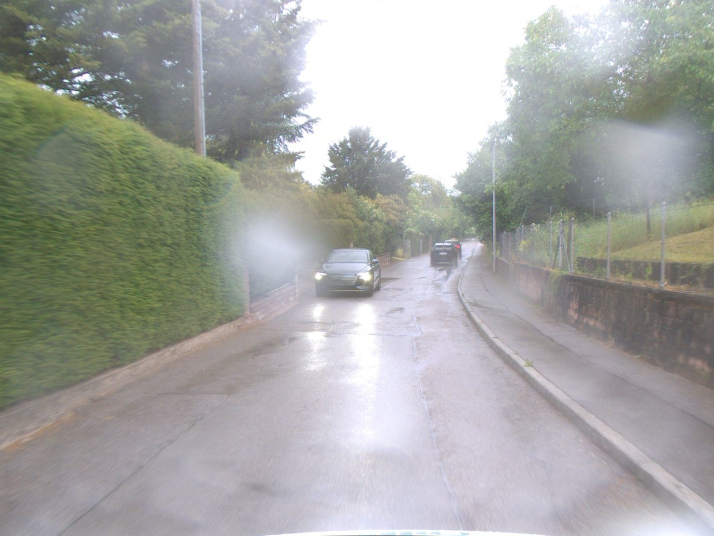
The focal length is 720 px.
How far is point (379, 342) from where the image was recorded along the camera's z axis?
1278cm

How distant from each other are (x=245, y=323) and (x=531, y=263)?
29.9 ft

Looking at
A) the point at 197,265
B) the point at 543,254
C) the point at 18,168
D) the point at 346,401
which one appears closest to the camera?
the point at 18,168

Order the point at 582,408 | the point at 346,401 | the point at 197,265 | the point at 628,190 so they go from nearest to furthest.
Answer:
the point at 582,408 < the point at 346,401 < the point at 197,265 < the point at 628,190

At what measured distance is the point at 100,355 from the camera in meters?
7.58

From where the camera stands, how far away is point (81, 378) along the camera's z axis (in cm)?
718

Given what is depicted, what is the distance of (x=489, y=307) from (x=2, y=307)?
14096mm

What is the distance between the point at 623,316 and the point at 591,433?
5021mm

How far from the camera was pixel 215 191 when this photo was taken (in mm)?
11675

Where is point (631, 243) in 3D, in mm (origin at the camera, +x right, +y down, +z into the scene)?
(6005, -509, 15599)

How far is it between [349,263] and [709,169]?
19.1 meters

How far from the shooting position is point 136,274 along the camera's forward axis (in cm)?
848

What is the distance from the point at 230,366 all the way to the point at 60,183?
4179 mm

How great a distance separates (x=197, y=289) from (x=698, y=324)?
6920mm

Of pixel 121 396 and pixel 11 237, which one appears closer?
pixel 11 237

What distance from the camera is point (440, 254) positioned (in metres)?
47.3

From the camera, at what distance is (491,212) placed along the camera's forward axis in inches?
1504

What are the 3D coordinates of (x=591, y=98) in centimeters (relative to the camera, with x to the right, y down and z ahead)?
(874, -602, 2667)

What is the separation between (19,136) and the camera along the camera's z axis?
5.62 meters

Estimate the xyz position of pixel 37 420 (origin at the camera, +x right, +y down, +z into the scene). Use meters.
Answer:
(-2.72, 1.24, 6.22)

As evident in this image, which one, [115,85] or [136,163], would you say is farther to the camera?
[115,85]

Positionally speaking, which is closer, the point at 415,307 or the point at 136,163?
the point at 136,163

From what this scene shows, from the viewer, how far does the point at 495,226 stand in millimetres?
34615
